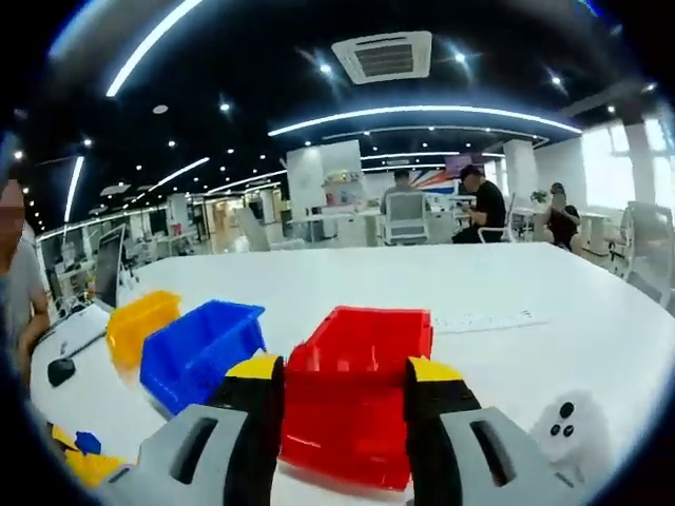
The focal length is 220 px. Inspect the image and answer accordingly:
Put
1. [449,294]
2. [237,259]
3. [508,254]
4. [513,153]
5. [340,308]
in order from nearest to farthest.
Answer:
[340,308]
[449,294]
[508,254]
[237,259]
[513,153]

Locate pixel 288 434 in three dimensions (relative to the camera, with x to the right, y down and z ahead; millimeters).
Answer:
(-46, 155, 140)

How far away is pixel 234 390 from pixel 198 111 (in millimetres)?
3573

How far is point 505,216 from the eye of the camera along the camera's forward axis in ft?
5.799

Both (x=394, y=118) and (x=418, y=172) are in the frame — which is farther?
(x=418, y=172)

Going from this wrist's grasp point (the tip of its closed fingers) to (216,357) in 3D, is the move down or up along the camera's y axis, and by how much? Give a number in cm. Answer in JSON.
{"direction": "down", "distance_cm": 5.2}

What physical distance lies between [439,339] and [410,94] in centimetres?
356.1

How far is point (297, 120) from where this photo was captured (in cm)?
328.8

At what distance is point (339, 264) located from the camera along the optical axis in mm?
705

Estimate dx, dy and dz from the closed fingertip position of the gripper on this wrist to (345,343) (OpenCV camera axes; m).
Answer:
(-0.008, 0.045, 0.109)

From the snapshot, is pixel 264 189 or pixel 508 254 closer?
pixel 508 254

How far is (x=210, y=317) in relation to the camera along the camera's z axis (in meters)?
0.282

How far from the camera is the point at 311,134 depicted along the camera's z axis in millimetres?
4147

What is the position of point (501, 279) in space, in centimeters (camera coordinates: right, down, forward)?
(38.1, 6.1, 43.1)

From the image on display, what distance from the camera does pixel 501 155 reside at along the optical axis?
4279mm

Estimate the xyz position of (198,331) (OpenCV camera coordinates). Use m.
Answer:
(-0.212, 0.114, 0.264)

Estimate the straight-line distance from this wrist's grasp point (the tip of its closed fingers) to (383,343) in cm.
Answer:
11.3

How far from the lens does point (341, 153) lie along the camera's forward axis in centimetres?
375.4

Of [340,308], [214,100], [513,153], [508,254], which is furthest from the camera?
[513,153]

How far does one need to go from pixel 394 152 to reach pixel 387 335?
5450mm

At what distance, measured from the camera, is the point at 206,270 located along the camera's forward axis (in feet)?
2.600

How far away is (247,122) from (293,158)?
6.038 feet

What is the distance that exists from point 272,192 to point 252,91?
265.7cm

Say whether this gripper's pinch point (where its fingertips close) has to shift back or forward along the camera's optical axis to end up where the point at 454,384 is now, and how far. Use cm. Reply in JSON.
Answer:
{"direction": "back", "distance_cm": 5.8}

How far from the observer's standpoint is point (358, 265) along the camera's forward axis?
675mm

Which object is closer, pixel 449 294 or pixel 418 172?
pixel 449 294

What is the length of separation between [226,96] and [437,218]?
3.231 m
